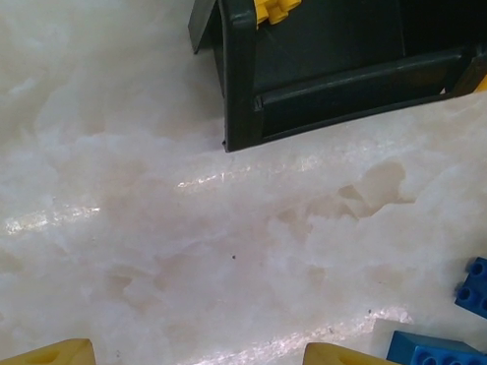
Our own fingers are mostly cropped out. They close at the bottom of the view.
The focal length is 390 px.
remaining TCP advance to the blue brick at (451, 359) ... 8.7 centimeters.
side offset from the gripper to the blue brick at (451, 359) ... 13.9 centimeters right.
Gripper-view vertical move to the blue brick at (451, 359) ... Down.
